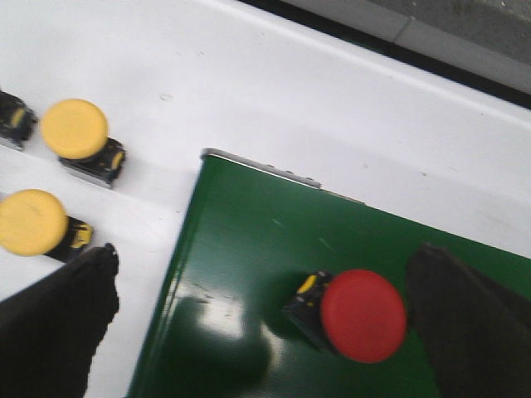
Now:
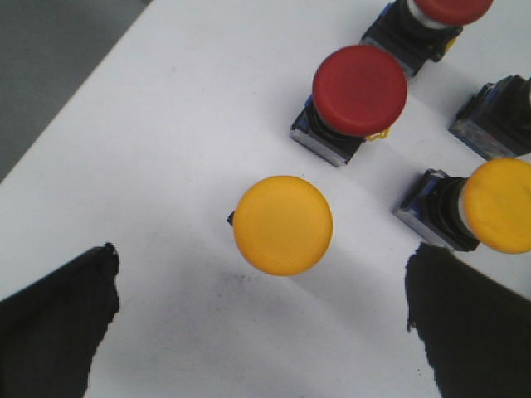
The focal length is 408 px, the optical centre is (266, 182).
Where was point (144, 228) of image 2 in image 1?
out of view
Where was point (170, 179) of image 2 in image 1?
out of view
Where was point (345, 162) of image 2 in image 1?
out of view
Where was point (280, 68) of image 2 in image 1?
out of view
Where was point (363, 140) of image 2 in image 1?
out of view
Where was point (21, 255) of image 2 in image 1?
out of view
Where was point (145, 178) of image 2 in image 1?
out of view
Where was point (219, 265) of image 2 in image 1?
out of view
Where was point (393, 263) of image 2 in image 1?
hidden
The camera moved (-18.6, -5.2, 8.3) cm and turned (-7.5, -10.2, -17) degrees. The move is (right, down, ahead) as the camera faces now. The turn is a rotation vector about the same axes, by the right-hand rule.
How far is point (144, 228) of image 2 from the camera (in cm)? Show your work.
Same point in image 1: out of view, so can't triangulate
Estimated depth ≈ 22.3 cm
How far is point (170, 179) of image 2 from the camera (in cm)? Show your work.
Same point in image 1: out of view, so can't triangulate
Estimated depth ≈ 22.7 cm
